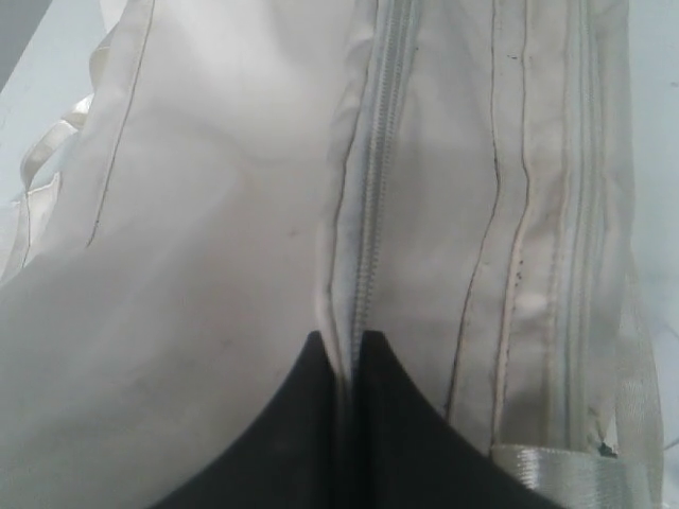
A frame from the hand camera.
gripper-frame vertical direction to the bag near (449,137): Up.
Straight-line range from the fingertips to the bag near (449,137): 10.1 centimetres.
